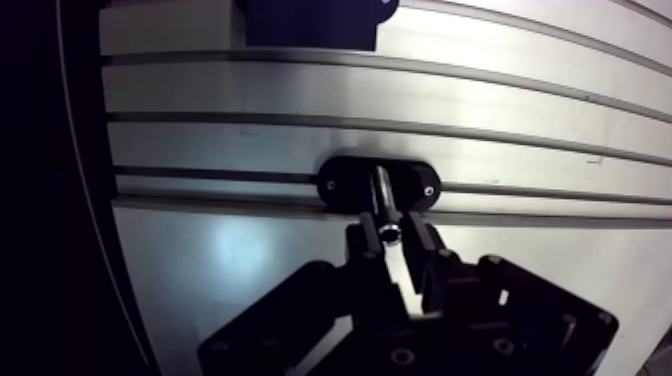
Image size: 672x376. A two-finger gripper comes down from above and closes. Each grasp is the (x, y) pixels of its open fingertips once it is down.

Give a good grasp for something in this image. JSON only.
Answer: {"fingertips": [[86, 243], [116, 242]]}

